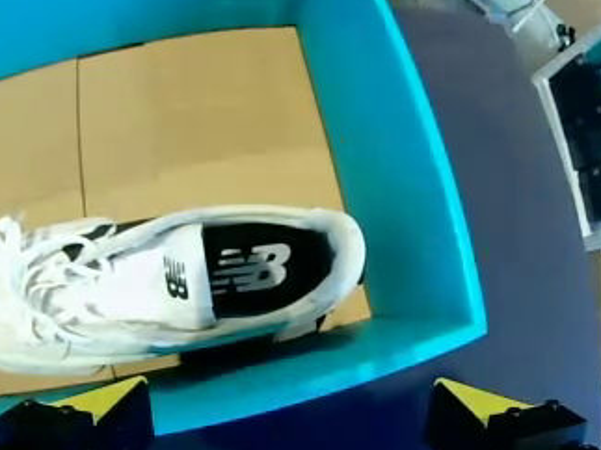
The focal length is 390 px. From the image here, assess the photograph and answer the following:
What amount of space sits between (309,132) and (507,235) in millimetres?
228

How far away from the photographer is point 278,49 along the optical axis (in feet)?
1.124

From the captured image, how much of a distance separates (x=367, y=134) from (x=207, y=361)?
0.196 m

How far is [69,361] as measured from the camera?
19.1cm

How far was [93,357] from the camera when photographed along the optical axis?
192 millimetres

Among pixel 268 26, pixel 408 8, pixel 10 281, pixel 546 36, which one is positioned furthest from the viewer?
pixel 546 36

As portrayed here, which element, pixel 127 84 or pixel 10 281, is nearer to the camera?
pixel 10 281

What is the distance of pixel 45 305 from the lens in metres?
0.184

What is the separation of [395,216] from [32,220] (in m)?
0.279

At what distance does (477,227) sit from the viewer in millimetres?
361

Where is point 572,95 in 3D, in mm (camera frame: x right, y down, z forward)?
(1120, -547, 1272)

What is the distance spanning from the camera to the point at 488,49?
0.424 m

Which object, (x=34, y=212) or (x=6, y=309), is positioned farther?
(x=34, y=212)

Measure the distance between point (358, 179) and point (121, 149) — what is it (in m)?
0.191

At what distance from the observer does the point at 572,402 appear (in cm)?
35.4

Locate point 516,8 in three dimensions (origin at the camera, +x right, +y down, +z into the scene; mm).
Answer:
(1183, -1202, 1674)

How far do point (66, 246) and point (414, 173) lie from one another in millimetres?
203

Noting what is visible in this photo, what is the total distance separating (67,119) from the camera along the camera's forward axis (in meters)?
0.285

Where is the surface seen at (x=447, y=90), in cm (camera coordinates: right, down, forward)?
(16.0, -14.8, 38.9)

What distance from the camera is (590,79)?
3.789ft

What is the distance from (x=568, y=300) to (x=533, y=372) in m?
0.101

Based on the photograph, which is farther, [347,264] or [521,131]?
[521,131]

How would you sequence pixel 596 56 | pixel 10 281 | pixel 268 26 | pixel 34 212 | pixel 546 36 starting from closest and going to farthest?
pixel 10 281
pixel 34 212
pixel 268 26
pixel 596 56
pixel 546 36
